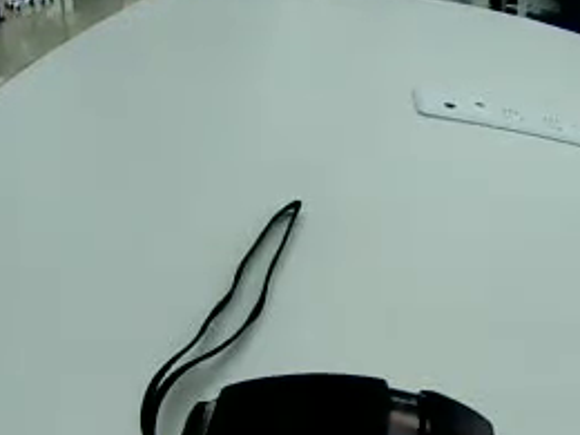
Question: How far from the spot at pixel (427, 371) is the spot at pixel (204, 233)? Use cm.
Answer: around 13.6 cm

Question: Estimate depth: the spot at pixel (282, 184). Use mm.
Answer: around 290 mm

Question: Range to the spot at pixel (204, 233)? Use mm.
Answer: around 252 mm

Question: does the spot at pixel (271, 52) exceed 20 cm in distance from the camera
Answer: yes

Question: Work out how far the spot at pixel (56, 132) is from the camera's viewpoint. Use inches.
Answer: around 13.8 in

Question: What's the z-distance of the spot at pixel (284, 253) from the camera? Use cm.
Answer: around 24.0 cm

